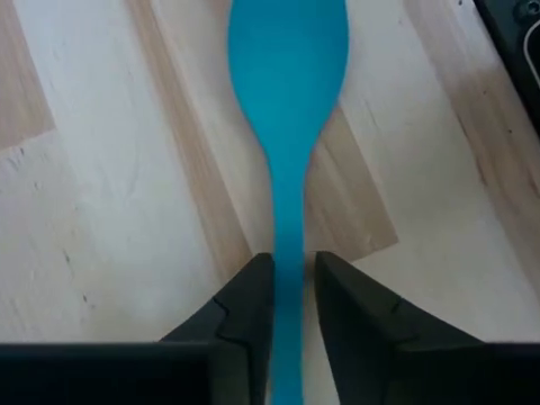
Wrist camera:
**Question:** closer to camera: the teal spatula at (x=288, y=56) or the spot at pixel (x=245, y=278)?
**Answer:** spot at pixel (x=245, y=278)

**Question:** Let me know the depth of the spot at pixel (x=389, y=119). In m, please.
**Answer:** 0.117

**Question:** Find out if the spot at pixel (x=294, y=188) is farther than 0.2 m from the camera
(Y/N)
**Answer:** N

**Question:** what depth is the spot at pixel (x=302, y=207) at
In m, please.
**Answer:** 0.106

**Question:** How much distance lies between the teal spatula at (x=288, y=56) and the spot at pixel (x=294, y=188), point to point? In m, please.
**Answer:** 0.039

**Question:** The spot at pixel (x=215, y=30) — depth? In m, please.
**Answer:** 0.119

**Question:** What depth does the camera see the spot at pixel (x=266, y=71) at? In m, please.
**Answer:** 0.107

